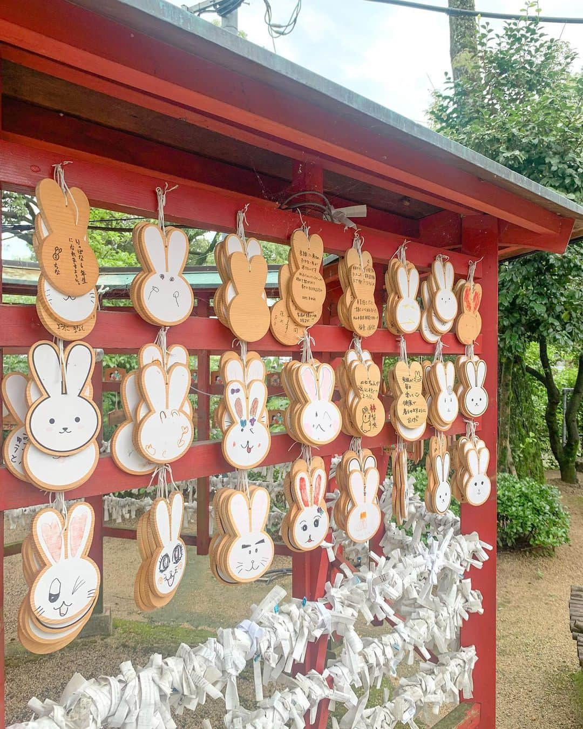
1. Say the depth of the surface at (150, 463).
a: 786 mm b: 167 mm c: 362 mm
a
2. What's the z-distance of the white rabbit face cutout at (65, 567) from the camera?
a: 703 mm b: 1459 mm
a
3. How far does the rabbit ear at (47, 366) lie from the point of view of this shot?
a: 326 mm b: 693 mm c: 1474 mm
b
